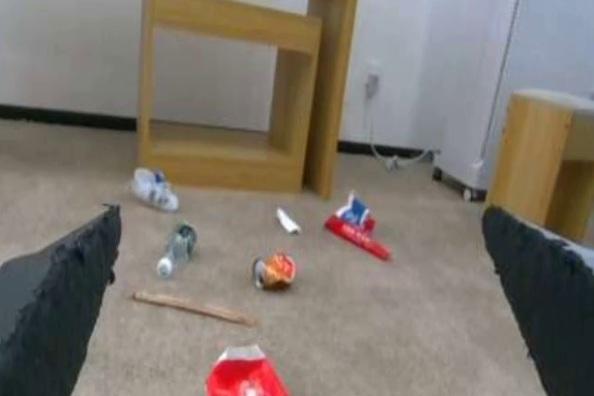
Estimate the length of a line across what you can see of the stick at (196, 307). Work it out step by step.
Physical size ≈ 25.6 cm
Endpoints: (133, 293), (255, 321)
Apparent size = √((255 − 133)² + (321 − 293)²) = 125 px
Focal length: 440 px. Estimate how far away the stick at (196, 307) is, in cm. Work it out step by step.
Depth = focal length × physical size / apparent size = 440 × 25.6 / 125 = 90.1 cm
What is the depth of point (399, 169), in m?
2.255
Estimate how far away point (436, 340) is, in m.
0.976
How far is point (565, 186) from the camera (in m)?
1.740
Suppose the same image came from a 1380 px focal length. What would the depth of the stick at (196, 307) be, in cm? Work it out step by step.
Depth = focal length × physical size / apparent size = 1380 × 25.6 / 125 = 282.6 cm
